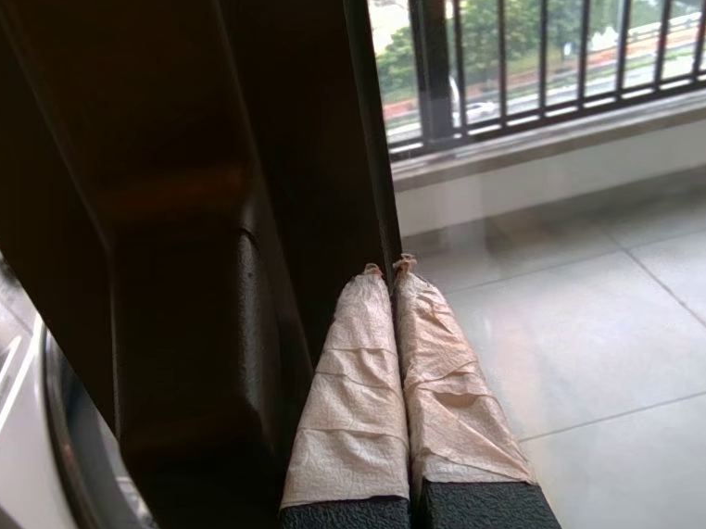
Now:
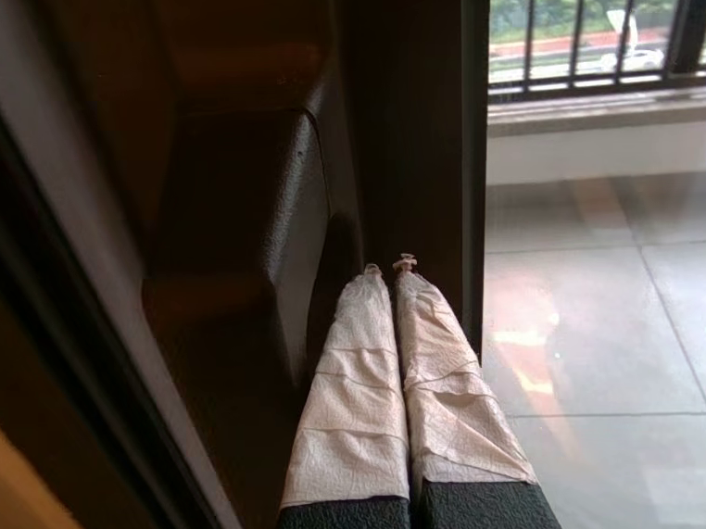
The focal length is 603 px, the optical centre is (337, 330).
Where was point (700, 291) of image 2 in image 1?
[495, 328]
